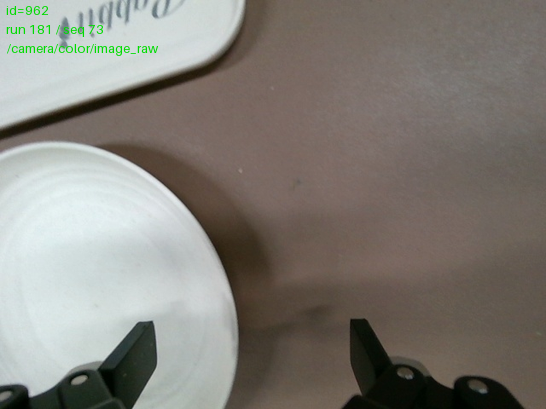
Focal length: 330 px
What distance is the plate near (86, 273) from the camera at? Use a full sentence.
Relative to the camera, the plate near (86, 273) sits at a depth of 20.6 cm.

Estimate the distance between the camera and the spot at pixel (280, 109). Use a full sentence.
The spot at pixel (280, 109) is at a depth of 17.7 cm.

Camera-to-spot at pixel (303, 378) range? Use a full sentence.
The camera sees the spot at pixel (303, 378) at a depth of 19.1 cm.

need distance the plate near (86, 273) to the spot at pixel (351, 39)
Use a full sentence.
Measured point to point, the plate near (86, 273) and the spot at pixel (351, 39) are 20.6 cm apart.

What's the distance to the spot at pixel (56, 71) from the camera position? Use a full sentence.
Seen from the camera, the spot at pixel (56, 71) lies at a depth of 19.1 cm.

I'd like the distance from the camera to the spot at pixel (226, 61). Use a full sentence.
The camera sees the spot at pixel (226, 61) at a depth of 17.9 cm.

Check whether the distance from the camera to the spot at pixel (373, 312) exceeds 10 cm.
Yes

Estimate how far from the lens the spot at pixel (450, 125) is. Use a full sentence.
Looking through the camera, the spot at pixel (450, 125) is about 16.3 cm away.

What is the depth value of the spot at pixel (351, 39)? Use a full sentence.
In this image, the depth of the spot at pixel (351, 39) is roughly 16.7 cm.

